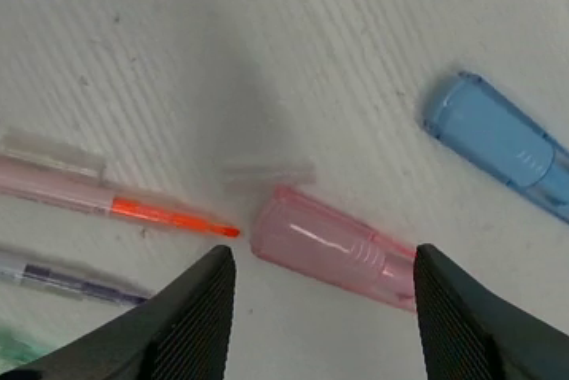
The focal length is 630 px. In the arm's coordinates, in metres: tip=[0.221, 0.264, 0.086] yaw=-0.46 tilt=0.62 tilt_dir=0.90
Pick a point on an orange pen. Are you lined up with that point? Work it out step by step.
Orange pen: at (0, 175)
Going straight down, the gripper lands at: (293, 155)
Error right in the picture: about -0.099 m
Error up in the picture: about -0.001 m
Picture right, in the arm's axes = (cos(yaw), sin(yaw)) = (cos(-0.46), sin(-0.46)) = (0.896, -0.444)
Picture up, in the arm's axes = (-sin(yaw), cos(yaw)) = (0.444, 0.896)
Move = error right * picture right + error up * picture up = -0.099 * (0.896, -0.444) + (-0.001) * (0.444, 0.896) = (-0.089, 0.043) m
Target = tip + move = (0.221, 0.264) + (-0.089, 0.043) = (0.132, 0.307) m
Distance to move = sqrt((-0.089)^2 + 0.043^2) = 0.099 m
Lined up (within 0.02 m)? 0.099 >= 0.02, so no
